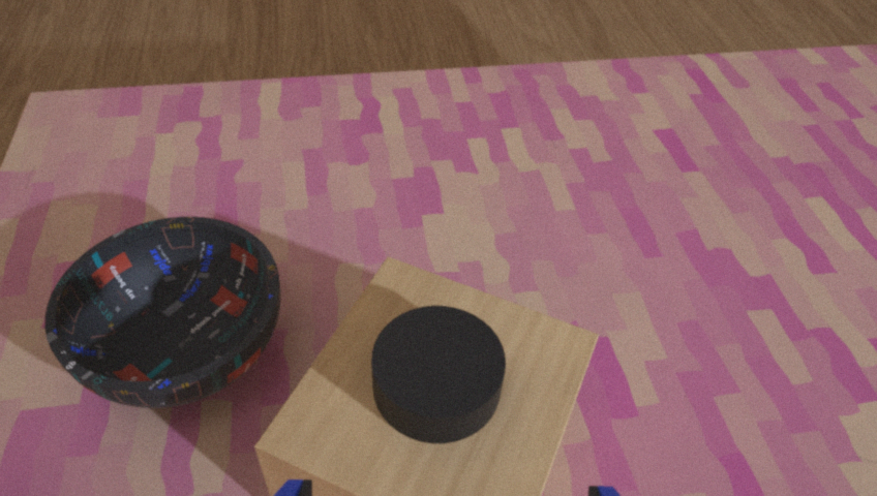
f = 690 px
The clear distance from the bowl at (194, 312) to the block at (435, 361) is 38 millimeters.
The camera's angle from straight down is 44 deg.
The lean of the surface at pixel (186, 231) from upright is 4 deg.
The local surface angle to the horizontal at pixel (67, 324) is 79 deg.
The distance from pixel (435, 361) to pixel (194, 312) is 164 millimeters.
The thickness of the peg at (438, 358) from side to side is 51 millimeters.
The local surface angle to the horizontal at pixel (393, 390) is 0 deg.
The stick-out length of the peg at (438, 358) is 19 millimeters.
